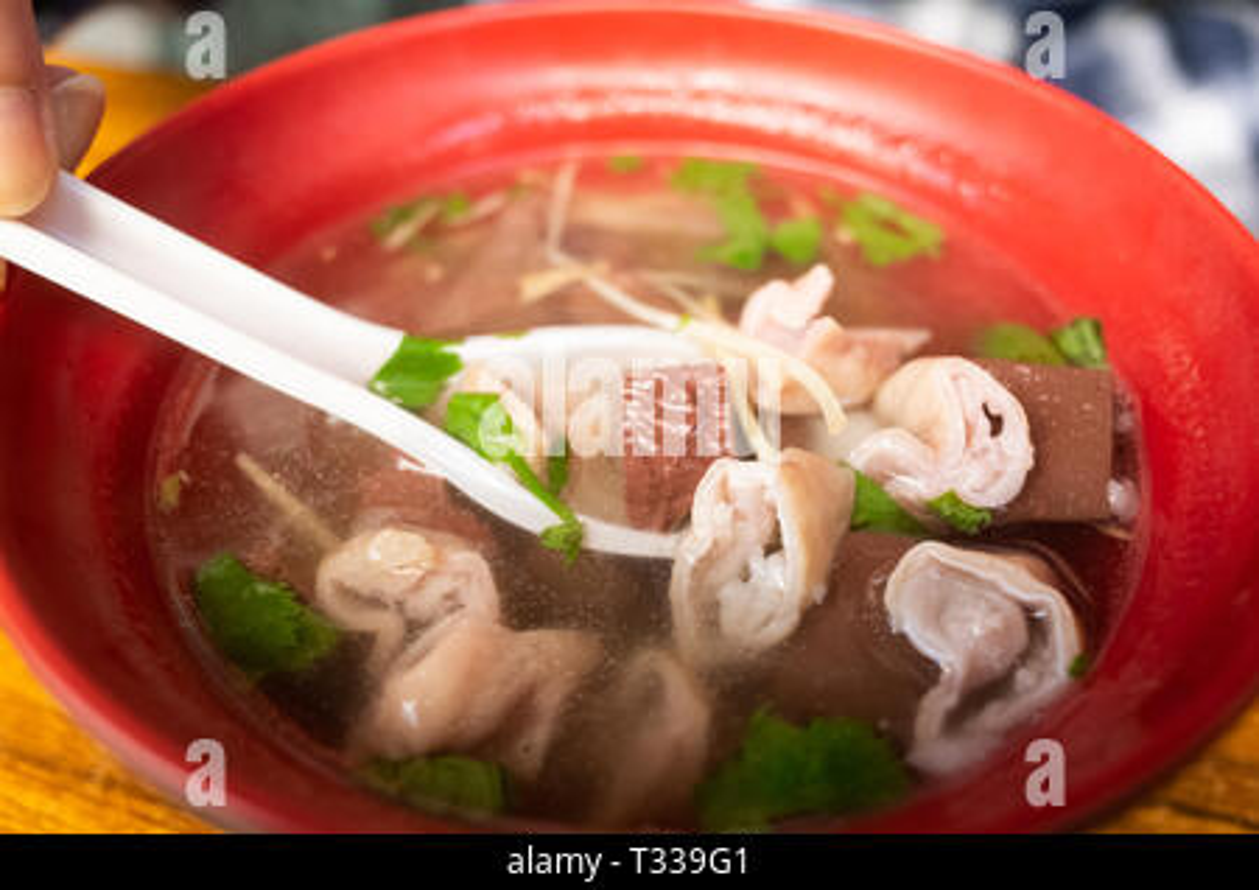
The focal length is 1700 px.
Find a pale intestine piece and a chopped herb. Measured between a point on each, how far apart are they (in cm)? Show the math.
Pale intestine piece: at (479, 695), depth ≈ 23.6 cm
Chopped herb: at (801, 773), depth ≈ 22.3 cm
Difference in the image plane ≈ 4.4 cm
Depth difference = 23.6 - 22.3 = 1.3 cm
Distance = sqrt(difference in the image plane^2 + depth difference^2) = sqrt(4.4^2 + 1.3^2) = 4.6 cm
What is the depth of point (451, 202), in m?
0.32
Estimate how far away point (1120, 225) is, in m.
0.28
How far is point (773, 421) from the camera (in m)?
0.27
